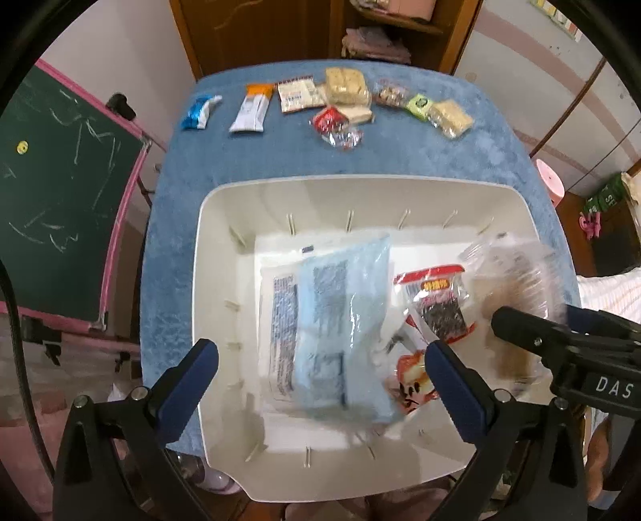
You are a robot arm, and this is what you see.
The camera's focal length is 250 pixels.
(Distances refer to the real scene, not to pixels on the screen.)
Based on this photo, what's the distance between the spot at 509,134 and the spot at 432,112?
8.8 inches
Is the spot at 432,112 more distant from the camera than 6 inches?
yes
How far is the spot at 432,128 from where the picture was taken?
12.6 inches or so.
